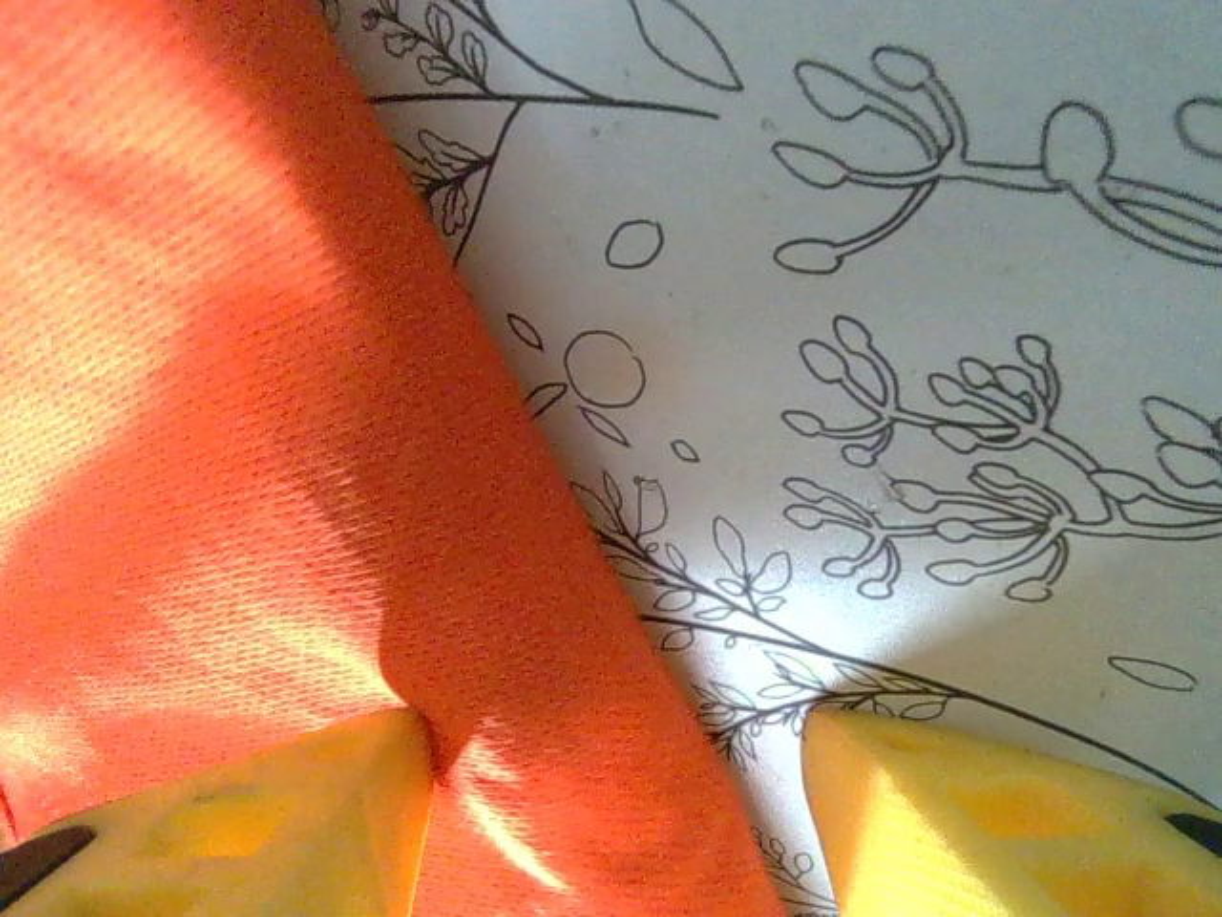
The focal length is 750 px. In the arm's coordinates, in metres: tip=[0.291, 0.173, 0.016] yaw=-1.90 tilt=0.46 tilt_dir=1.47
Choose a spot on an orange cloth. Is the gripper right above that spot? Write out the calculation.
Orange cloth: at (210, 421)
Where the gripper would land: (626, 742)
Gap right in the picture ≈ -0.047 m
Gap up in the picture ≈ 0.039 m
Picture right, in the arm's axes = (cos(yaw), sin(yaw)) = (cos(-1.90), sin(-1.90)) = (-0.323, -0.946)
Picture up, in the arm's axes = (-sin(yaw), cos(yaw)) = (0.946, -0.323)
Move = gap right × picture right + gap up × picture up = -0.047 × (-0.323, -0.946) + 0.039 × (0.946, -0.323) = (0.052, 0.032) m
Goal = tip + move = (0.291, 0.173) + (0.052, 0.032) = (0.343, 0.205) m
Length of the move = √(0.052² + 0.032²) = 0.061 m
Lined up (within 0.02 m)? 0.061 ≥ 0.02, so no
